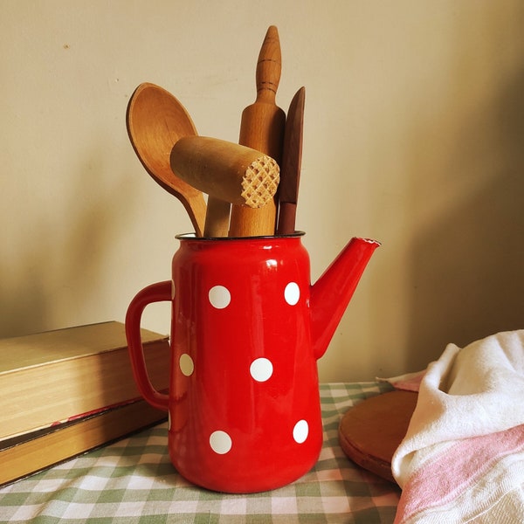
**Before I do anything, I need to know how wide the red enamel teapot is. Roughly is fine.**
208 mm.

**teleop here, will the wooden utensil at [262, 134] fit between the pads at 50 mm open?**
Yes.

